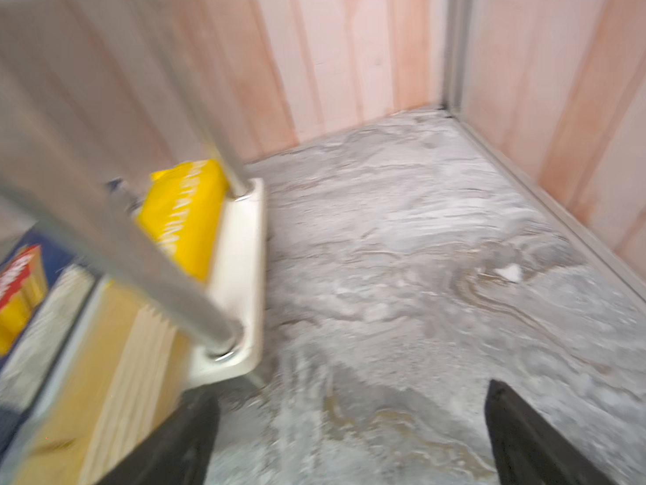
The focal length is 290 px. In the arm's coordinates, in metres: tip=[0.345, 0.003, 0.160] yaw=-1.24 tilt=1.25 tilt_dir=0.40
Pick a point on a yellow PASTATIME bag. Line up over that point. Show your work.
Yellow PASTATIME bag: at (182, 205)
Where the gripper would land: (388, 471)
Offset right in the image ≈ -0.160 m
Offset up in the image ≈ 0.177 m
Image right, in the arm's axes = (cos(yaw), sin(yaw)) = (cos(-1.24), sin(-1.24)) = (0.325, -0.946)
Image up, in the arm's axes = (-sin(yaw), cos(yaw)) = (0.946, 0.325)
Move = offset right * image right + offset up * image up = -0.160 * (0.325, -0.946) + 0.177 * (0.946, 0.325) = (0.115, 0.209) m
New position = tip + move = (0.345, 0.003) + (0.115, 0.209) = (0.460, 0.212) m
Length of the move = sqrt(0.115^2 + 0.209^2) = 0.239 m
Lined up before moving (within 0.02 m)? 0.239 >= 0.02, so no
